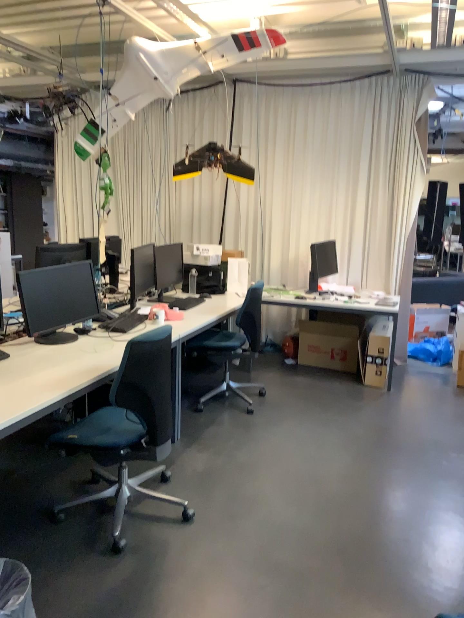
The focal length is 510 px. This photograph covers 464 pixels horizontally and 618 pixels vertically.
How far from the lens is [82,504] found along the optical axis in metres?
2.62

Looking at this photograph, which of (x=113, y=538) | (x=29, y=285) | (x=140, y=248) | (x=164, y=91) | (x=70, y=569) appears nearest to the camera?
(x=70, y=569)

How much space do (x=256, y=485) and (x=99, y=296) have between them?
1.62 metres

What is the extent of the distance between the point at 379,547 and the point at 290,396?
196 cm

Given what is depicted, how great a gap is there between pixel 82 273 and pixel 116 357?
68cm

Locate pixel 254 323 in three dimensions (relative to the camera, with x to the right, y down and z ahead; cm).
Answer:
(18, 14, 438)

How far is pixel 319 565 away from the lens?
2.25 meters

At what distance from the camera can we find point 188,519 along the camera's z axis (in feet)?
8.29

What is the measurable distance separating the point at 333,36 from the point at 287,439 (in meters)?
3.35

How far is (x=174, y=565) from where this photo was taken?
2.23 metres

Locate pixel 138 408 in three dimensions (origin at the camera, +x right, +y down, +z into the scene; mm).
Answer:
(-443, 470, 2396)

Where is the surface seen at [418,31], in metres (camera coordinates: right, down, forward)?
(1.51, -2.25, 4.19)

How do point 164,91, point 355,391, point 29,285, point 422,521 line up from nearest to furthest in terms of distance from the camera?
point 422,521 → point 29,285 → point 164,91 → point 355,391

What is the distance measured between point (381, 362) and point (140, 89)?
300 centimetres

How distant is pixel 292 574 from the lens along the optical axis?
2186mm

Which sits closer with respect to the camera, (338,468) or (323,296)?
(338,468)

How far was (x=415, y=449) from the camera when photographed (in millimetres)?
3395

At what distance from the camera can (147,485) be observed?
2.77 m

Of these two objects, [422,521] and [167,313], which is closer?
[422,521]

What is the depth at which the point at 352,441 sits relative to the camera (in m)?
3.47

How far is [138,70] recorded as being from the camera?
3754 millimetres

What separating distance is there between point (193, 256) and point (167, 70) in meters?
1.68

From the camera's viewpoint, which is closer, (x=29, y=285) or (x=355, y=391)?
(x=29, y=285)
